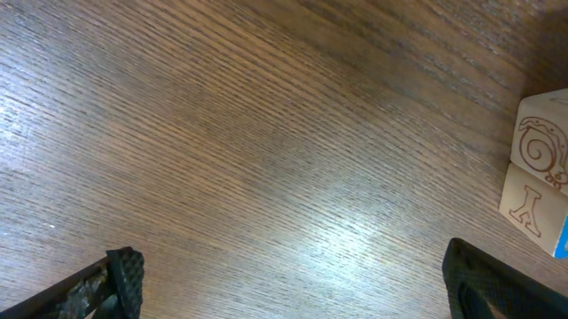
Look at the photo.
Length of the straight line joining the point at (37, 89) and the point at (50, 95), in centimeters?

Approximately 0.4 cm.

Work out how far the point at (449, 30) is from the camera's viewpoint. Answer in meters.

Roughly 0.105 m.

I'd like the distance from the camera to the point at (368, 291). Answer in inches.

Roughly 6.4 in from the viewpoint.

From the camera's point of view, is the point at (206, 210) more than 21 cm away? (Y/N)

N

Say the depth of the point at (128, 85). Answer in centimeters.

10.8 cm.

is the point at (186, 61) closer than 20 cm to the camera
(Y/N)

Y

